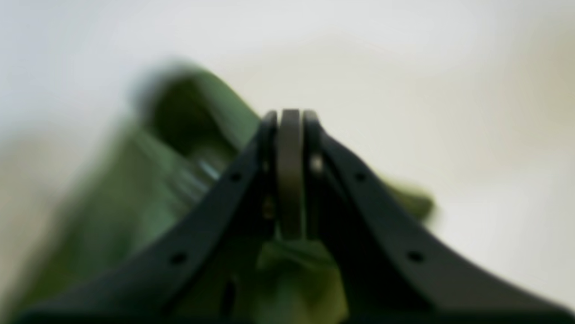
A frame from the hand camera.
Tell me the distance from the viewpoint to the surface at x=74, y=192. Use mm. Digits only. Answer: 230
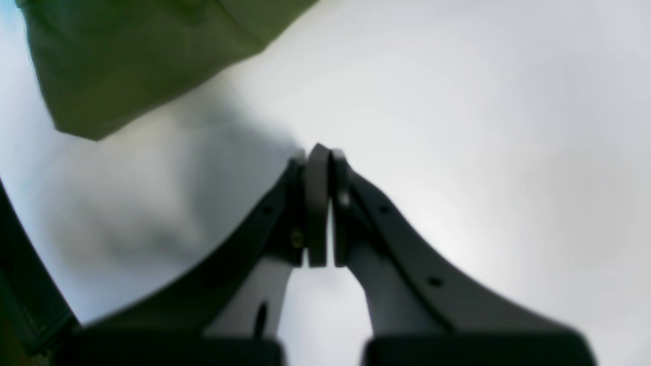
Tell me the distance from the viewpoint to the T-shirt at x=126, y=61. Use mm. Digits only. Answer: 170
